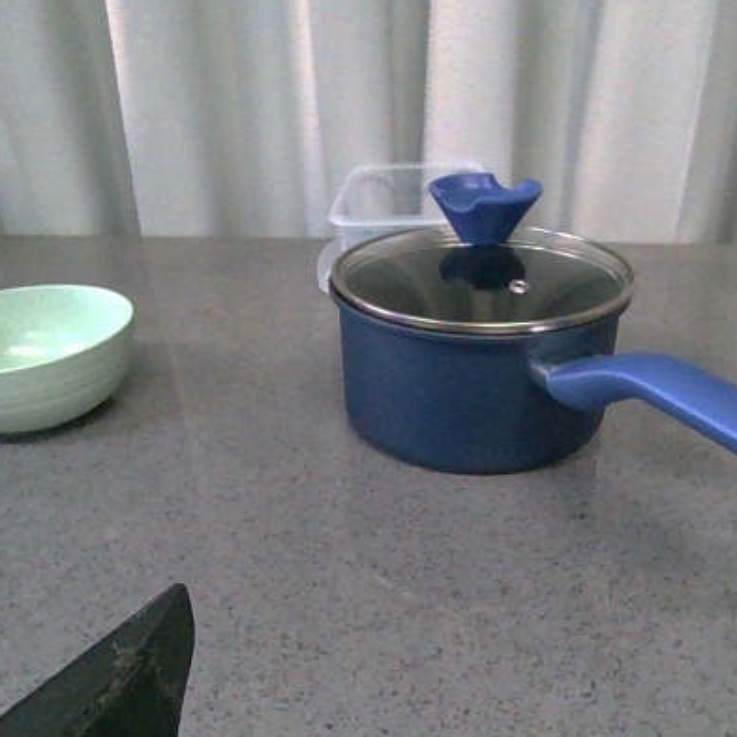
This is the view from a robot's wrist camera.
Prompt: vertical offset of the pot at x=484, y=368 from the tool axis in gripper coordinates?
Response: You'd move 8.1 centimeters down.

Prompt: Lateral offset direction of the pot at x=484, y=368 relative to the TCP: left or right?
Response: I'd say right.

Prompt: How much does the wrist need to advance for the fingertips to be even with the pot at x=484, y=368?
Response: About 25.3 centimeters along the axis.

